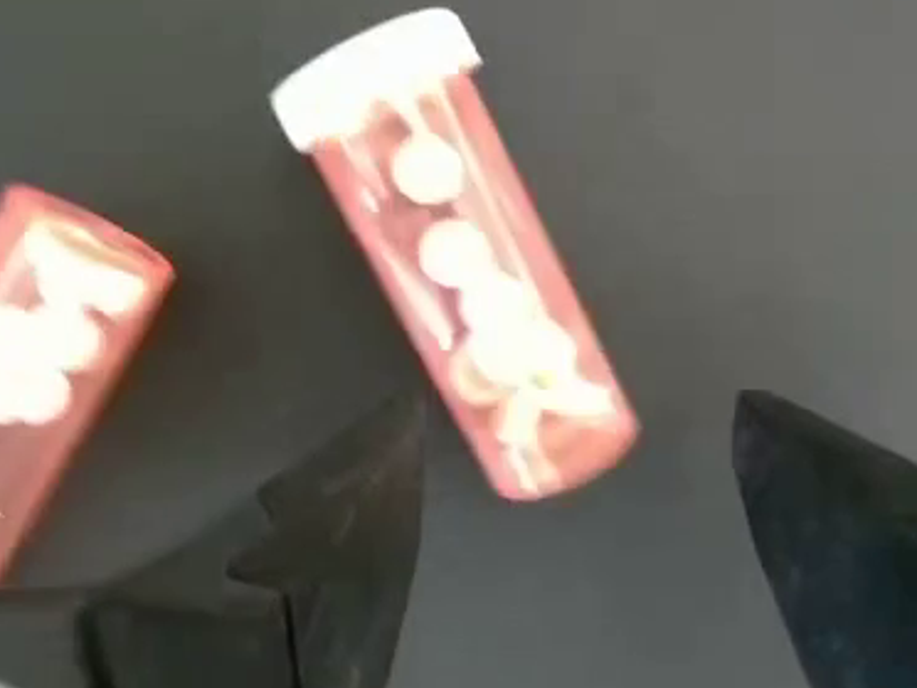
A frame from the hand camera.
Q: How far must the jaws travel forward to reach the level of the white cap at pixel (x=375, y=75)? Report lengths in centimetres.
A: About 1.3 centimetres
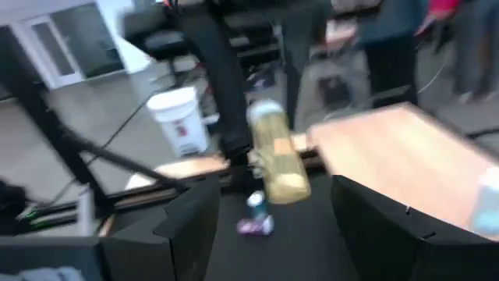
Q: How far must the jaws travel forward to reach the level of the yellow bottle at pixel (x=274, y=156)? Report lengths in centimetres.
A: About 6.0 centimetres
